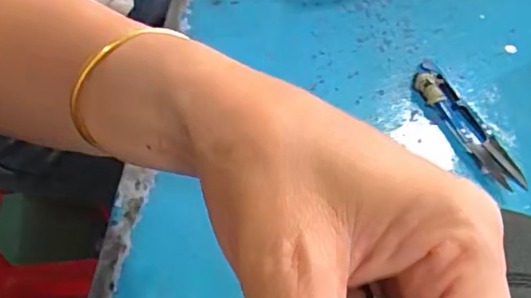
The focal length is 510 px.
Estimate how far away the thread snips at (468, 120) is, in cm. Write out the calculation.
Edges: (419, 64), (526, 190)
Actual size ≈ 10.5 cm
Size in pixels = √((526 − 419)² + (190 − 64)²) = 165 px
Distance from the camera = focal length × actual size ÷ size in pixels = 510 × 10.5 ÷ 165 = 32.5 cm
